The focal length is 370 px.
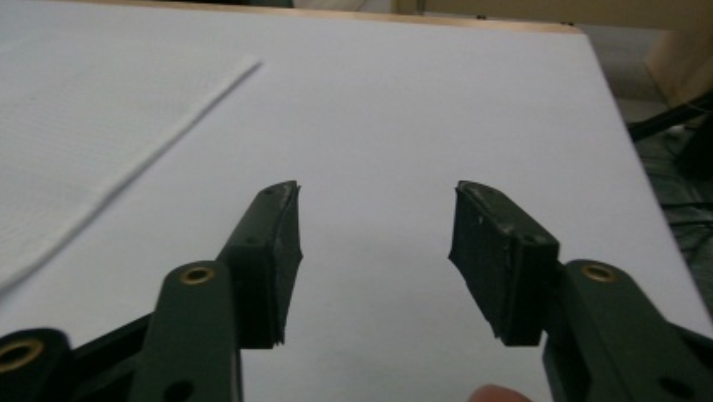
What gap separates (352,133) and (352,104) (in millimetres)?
38

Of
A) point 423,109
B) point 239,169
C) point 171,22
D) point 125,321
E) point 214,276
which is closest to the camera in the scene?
point 214,276

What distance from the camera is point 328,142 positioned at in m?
0.25

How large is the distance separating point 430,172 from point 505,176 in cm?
4.3

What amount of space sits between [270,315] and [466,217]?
0.168ft

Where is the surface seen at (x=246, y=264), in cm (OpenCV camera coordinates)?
(-2.1, 1.2, 7.2)

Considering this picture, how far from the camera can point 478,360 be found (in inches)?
5.57

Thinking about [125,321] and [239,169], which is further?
[239,169]

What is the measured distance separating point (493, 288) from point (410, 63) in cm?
28.7

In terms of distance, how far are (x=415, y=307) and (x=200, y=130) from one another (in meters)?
0.20

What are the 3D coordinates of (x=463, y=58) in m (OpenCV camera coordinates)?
(0.095, -0.127, 0.329)

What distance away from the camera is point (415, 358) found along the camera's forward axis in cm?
14.4

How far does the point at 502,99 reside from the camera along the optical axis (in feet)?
0.91

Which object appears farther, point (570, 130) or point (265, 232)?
point (570, 130)

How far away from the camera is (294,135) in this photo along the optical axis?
0.844ft

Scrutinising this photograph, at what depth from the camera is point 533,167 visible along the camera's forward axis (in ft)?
0.72

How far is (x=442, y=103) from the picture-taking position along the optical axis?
279 mm

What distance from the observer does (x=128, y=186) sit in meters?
0.23

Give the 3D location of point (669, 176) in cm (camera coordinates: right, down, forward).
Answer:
(88.9, -7.0, 104.6)

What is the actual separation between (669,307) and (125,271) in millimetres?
243

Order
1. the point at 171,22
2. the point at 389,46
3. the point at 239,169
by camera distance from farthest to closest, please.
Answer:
the point at 171,22
the point at 389,46
the point at 239,169

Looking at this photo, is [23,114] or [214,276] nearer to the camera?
[214,276]

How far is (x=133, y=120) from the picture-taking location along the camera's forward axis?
28.3cm
